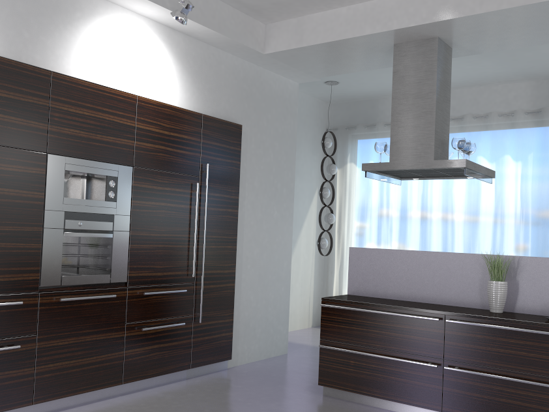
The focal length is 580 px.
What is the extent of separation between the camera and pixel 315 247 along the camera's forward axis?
8885 mm

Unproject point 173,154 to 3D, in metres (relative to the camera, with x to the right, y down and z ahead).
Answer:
(-0.90, -0.46, 5.17)

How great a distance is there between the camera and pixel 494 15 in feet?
15.2

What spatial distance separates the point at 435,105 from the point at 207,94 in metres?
2.14

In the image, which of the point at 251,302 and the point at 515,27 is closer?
the point at 515,27

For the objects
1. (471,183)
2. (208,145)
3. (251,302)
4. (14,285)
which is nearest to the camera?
(14,285)

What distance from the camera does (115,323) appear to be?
183 inches

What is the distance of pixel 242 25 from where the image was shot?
5.58 meters

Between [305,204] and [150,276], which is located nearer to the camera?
[150,276]

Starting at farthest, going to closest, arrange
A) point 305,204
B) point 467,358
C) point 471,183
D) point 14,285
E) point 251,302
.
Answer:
point 305,204
point 471,183
point 251,302
point 467,358
point 14,285

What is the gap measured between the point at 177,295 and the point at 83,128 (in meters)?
1.72

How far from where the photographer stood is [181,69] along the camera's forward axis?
5.33m

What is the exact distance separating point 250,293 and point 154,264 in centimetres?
148

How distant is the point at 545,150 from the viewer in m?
7.23

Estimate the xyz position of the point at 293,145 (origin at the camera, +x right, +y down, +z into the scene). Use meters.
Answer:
(0.22, -0.72, 6.83)

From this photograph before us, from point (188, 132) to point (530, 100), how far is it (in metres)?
4.66

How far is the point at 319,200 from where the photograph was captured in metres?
8.99

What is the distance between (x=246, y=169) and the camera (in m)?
6.11

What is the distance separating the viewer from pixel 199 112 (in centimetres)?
554

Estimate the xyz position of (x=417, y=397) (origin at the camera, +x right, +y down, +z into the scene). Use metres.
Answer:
(1.12, 1.50, 4.49)

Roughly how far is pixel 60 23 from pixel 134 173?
1.27 metres

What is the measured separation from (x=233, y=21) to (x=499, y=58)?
3175 mm

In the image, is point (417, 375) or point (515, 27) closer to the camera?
point (417, 375)
